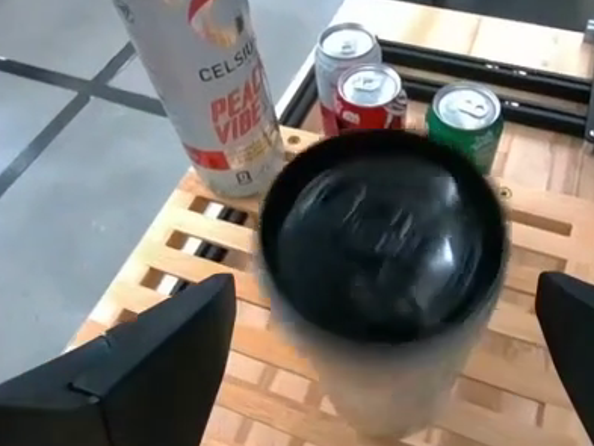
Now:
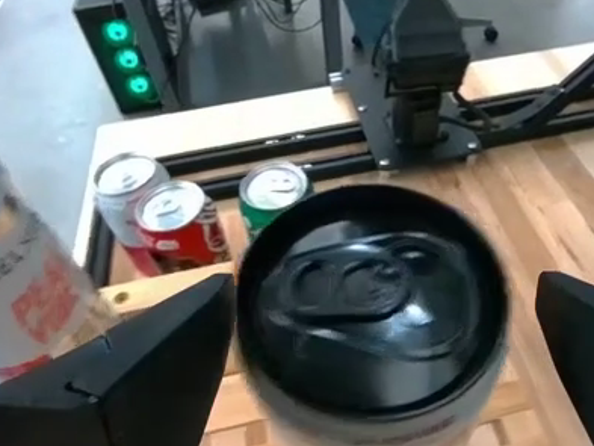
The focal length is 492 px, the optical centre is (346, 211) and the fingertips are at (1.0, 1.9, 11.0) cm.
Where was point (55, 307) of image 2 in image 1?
[240, 119]
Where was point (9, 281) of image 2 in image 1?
[217, 84]
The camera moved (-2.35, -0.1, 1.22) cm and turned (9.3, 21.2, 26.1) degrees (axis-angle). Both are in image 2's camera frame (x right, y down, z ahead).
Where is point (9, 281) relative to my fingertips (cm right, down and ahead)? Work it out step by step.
Same point in image 1: (217, 84)
Lens distortion: too large to triangulate
Depth ~ 18.1 cm
Right of the camera = (x - centre x) * depth / focal length = (9 - 346) * 18.1 / 492 = -12.4 cm
Down from the camera = (y - centre y) * depth / focal length = (281 - 211) * 18.1 / 492 = 2.6 cm
From the fingertips = (right, down, depth) - fingertips = (-12.4, 2.6, 18.1) - (1.0, 1.9, 11.0) = (-13.4, 0.7, 7.1) cm
If I closed now, would that point be between the fingertips? no
